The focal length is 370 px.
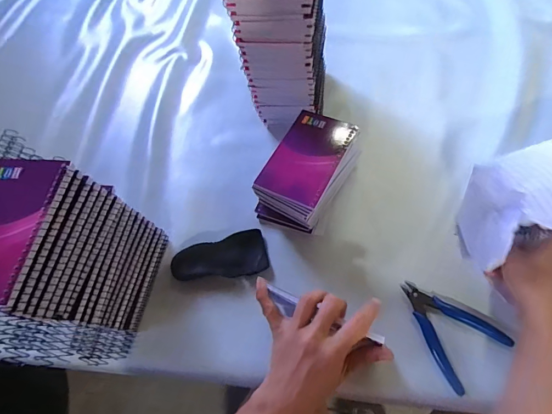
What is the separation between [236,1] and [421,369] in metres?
0.43

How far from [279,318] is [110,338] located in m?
0.18

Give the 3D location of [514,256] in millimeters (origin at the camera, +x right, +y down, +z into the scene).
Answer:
(253, 53, 373)

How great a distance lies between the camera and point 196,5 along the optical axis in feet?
2.39

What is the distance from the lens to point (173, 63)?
0.67m

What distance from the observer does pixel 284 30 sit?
1.349ft

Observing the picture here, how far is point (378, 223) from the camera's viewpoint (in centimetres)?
47.1

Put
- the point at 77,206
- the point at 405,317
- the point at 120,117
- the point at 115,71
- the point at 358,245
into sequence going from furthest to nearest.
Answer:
the point at 115,71
the point at 120,117
the point at 358,245
the point at 405,317
the point at 77,206

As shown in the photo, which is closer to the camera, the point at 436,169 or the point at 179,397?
the point at 436,169

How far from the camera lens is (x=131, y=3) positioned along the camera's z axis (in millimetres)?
783

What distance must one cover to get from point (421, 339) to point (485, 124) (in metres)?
0.33

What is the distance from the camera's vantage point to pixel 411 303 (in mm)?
412

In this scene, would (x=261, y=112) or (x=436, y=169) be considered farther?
(x=261, y=112)

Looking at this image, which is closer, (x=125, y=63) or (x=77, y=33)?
(x=125, y=63)

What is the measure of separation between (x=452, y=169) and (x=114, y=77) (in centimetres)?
57.0

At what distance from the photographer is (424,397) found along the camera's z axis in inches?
14.64

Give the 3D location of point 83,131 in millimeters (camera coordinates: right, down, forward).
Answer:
(-311, -123, 625)

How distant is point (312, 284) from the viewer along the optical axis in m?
0.44

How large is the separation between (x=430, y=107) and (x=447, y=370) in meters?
0.37

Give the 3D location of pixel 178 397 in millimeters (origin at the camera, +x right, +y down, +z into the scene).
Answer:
(-285, 569, 1104)

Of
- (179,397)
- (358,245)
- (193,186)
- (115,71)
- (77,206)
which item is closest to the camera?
(77,206)

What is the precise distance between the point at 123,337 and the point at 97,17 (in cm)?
64.2

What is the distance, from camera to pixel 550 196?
1.085 feet
